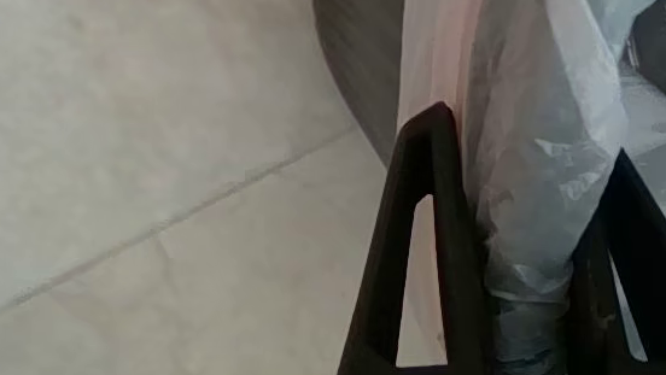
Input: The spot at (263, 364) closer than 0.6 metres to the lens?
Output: Yep
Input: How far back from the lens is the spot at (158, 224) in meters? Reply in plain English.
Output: The spot at (158, 224) appears at a camera distance of 0.386 metres.
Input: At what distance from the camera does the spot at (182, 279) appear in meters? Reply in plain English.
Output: The camera is separated from the spot at (182, 279) by 0.398 metres.
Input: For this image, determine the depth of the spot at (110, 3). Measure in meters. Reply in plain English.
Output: The spot at (110, 3) is at a depth of 0.351 metres.
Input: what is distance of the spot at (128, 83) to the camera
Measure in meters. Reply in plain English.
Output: From where the picture was taken, the spot at (128, 83) is about 0.362 metres away.
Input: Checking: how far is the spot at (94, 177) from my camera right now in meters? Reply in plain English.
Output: From where the picture was taken, the spot at (94, 177) is about 0.372 metres away.
